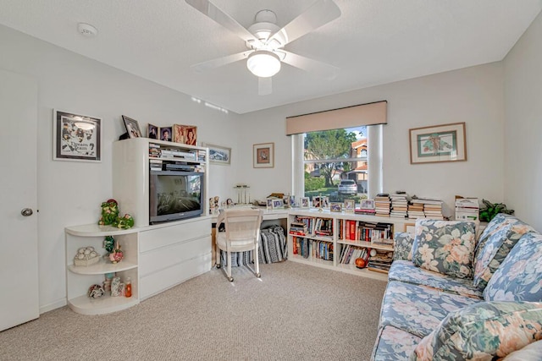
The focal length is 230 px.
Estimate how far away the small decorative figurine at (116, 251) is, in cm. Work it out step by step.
Opposite edges: (116, 241), (116, 263)
True size ≈ 22.0 cm
Apparent size = 263 − 241 = 22 px
Depth = focal length × true size / apparent size = 230 × 22.0 / 22 = 230.0 cm
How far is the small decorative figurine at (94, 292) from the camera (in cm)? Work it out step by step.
Opposite edges: (87, 291), (104, 291)
True size ≈ 16.7 cm
Apparent size = 104 − 87 = 17 px
Depth = focal length × true size / apparent size = 230 × 16.7 / 17 = 225.9 cm
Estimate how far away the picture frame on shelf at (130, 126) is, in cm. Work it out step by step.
Opposite edges: (124, 115), (130, 138)
True size ≈ 27.0 cm
Apparent size = √((130 − 124)² + (138 − 115)²) = 24 px
Depth = focal length × true size / apparent size = 230 × 27.0 / 24 = 258.8 cm
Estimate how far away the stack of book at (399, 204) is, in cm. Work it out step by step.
Opposite edges: (399, 191), (399, 217)
True size ≈ 31.8 cm
Apparent size = 217 − 191 = 26 px
Depth = focal length × true size / apparent size = 230 × 31.8 / 26 = 281.3 cm
